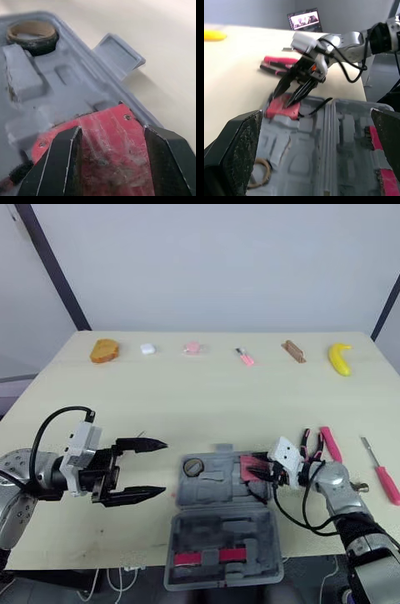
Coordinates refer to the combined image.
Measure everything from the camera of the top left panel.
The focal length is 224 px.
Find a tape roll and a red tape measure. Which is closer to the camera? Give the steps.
Tape roll: pixel (32, 34), depth ≈ 17.6 cm
Red tape measure: pixel (110, 166), depth ≈ 9.7 cm
Depths: 9.7 < 17.6
Answer: red tape measure
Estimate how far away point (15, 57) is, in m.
0.153
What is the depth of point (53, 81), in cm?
14.9
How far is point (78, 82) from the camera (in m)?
0.151
